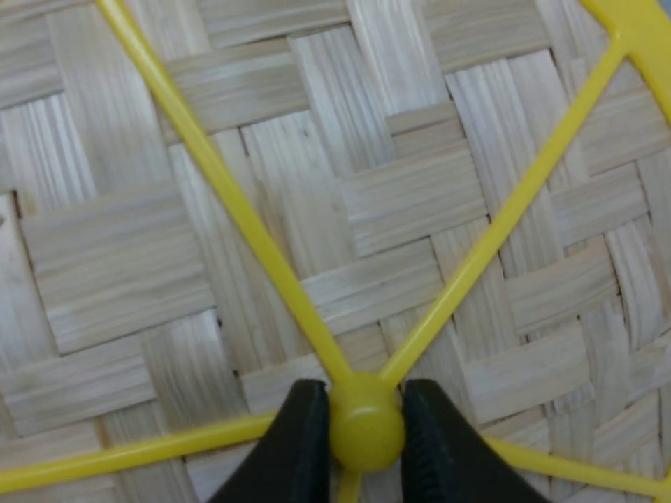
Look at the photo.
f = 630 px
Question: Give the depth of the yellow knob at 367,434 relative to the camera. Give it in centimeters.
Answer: The camera is 10.6 cm from the yellow knob at 367,434.

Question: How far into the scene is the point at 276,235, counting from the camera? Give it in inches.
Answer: It's roughly 4.6 in from the lens.

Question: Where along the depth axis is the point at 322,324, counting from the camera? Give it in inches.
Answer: 4.6 in, roughly.

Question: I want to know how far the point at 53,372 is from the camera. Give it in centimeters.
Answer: I'd say 10.8 cm.

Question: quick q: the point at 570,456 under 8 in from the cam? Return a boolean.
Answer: True

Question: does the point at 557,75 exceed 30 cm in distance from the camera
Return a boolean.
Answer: False

